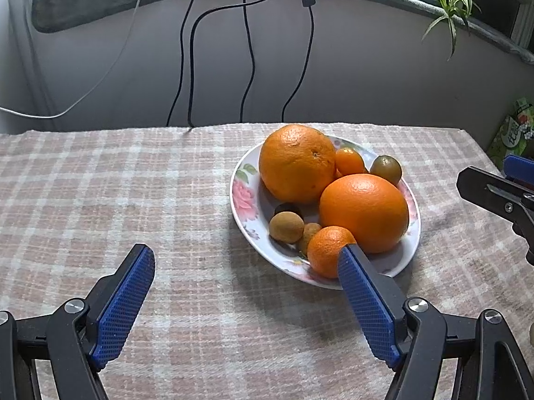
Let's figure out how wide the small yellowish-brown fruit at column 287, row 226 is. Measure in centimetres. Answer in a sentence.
The width across the small yellowish-brown fruit at column 287, row 226 works out to 2.6 centimetres.
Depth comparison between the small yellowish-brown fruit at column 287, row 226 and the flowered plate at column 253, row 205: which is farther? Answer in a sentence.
For the small yellowish-brown fruit at column 287, row 226 versus the flowered plate at column 253, row 205, the deeper object is the flowered plate.
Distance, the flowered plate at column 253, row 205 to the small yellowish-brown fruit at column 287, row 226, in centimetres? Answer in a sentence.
In the real scene, the flowered plate at column 253, row 205 and the small yellowish-brown fruit at column 287, row 226 are separated by 4.3 centimetres, point to point.
